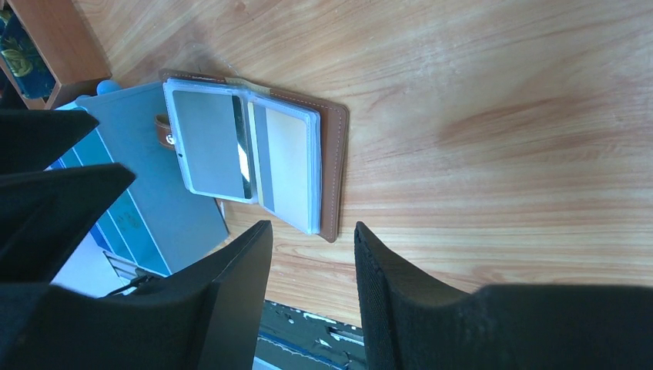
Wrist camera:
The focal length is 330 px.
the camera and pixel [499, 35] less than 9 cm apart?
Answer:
no
